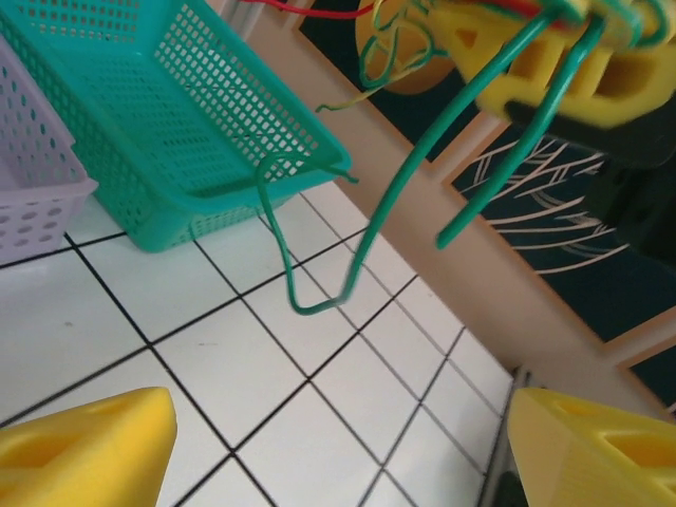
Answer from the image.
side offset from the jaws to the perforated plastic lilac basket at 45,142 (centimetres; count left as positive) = 20.7
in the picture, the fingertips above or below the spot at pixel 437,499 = above
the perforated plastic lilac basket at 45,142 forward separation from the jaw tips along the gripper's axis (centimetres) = 22.7
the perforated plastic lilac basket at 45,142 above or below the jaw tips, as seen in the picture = above
